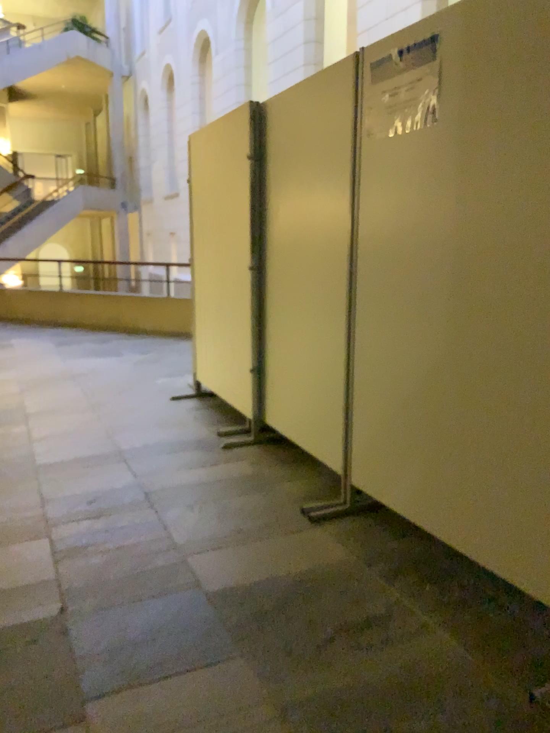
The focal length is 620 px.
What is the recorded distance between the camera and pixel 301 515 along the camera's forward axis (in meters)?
2.70

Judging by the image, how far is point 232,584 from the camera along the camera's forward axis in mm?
2158

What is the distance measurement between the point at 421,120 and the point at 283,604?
5.59ft

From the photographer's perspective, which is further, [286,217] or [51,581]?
[286,217]

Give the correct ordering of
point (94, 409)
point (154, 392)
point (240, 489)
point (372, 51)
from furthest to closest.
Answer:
point (154, 392) > point (94, 409) > point (240, 489) > point (372, 51)

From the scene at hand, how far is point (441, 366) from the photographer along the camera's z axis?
6.98 ft

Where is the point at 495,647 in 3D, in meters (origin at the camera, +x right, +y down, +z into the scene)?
(0.67, 0.87, 1.85)

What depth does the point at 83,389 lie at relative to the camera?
4879mm

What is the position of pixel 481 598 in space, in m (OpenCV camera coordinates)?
(0.71, 0.82, 2.09)

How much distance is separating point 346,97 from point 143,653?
218 cm

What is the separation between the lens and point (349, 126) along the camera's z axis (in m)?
2.52

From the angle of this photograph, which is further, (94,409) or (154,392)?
(154,392)

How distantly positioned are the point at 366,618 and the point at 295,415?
4.61 feet

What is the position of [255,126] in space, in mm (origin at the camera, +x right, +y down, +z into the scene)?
(-104, -1284, 3398)

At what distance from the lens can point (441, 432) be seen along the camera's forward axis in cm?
215

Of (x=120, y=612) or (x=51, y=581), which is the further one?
(x=51, y=581)

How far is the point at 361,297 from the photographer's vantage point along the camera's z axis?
8.36 ft

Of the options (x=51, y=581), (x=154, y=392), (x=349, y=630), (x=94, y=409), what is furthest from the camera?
(x=154, y=392)

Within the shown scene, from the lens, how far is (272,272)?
3.37 metres

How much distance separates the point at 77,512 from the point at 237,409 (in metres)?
1.41

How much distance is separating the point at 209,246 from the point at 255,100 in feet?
3.47

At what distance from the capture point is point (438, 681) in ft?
5.54

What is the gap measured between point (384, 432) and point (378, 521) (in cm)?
43
